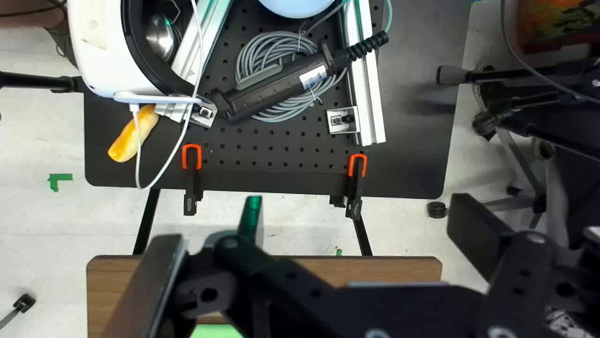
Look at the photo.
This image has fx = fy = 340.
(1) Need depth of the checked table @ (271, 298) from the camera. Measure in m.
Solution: Not found.
(2) Distance of the spot at pixel (60, 194) from the lens (m)?
Solution: 1.209m.
(3) black pegboard table visible? Return a boolean.
Solution: True
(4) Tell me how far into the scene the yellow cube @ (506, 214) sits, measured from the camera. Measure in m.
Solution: Not in the image.
(5) farther from camera: the spot at pixel (445, 80) than the spot at pixel (476, 301)? Return a boolean.
Solution: True
